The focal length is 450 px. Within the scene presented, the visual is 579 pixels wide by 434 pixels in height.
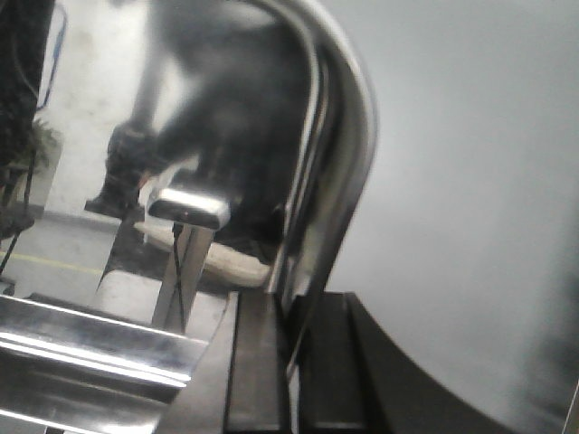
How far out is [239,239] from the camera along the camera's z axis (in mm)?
152

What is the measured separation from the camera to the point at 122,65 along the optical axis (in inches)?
5.75

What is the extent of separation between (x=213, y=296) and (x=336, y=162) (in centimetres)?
7.3

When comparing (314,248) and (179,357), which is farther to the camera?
(179,357)

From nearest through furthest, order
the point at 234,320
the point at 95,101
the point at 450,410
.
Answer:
the point at 450,410 < the point at 234,320 < the point at 95,101

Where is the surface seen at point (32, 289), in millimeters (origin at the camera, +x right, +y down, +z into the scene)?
(-102, 35, 180)

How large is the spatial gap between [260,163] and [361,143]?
0.118ft

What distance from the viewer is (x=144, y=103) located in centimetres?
14.7

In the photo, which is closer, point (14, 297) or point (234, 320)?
point (234, 320)

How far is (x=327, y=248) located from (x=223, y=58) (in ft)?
0.219

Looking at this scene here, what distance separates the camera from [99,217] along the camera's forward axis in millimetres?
156

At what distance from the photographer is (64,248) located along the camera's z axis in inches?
6.51

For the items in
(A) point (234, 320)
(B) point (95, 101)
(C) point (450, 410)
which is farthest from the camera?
(B) point (95, 101)

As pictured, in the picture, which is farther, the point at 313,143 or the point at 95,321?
the point at 95,321

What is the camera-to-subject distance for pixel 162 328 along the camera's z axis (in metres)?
0.177

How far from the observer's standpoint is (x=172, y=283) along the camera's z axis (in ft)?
0.545

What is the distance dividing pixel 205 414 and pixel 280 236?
7.4cm

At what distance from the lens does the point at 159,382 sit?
186mm

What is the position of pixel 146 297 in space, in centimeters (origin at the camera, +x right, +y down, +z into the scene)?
(-5.4, 3.6, 17.0)

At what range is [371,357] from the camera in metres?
0.085

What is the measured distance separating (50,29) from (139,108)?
1.38 inches

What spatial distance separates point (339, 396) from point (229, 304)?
0.127 feet

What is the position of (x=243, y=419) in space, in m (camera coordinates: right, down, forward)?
(-0.007, 0.035, 0.073)
